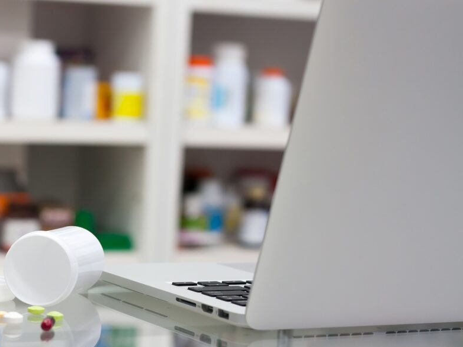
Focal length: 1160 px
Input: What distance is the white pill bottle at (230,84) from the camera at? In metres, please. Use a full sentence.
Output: The z-distance from the camera to the white pill bottle at (230,84) is 1.92 m.
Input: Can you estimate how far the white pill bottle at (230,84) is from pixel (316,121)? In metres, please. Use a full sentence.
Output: Going straight from pixel (316,121) to the white pill bottle at (230,84) covers 1.25 m.
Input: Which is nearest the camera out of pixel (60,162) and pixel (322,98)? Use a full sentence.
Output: Measured from the camera, the closer of pixel (60,162) and pixel (322,98) is pixel (322,98).
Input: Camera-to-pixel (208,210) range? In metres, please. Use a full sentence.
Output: In this image, the depth of pixel (208,210) is roughly 2.01 m.
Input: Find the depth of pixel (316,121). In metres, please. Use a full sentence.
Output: Pixel (316,121) lies at roughly 0.67 m from the camera.
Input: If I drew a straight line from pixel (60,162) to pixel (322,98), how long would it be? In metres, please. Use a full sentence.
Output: The estimated distance from pixel (322,98) to pixel (60,162) is 1.48 m.
